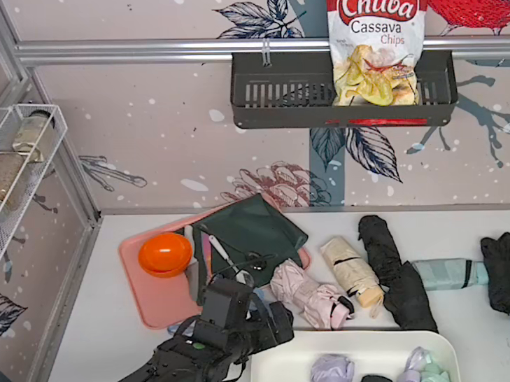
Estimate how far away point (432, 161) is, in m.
1.206
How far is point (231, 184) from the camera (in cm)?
123.2
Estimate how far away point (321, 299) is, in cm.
99.8
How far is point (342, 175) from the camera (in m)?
1.231
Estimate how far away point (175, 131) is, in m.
1.119
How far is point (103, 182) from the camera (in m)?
1.222
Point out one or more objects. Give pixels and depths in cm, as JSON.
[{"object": "orange bowl", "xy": [166, 255], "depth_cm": 110.3}, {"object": "long black folded umbrella", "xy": [406, 300], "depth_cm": 101.0}, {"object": "pink plastic tray", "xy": [157, 299], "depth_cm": 107.6}, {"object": "dark green cloth pouch", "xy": [252, 227], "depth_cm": 119.6}, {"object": "beige folded umbrella", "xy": [348, 269], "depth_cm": 107.0}]
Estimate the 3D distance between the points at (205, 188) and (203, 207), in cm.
5.0
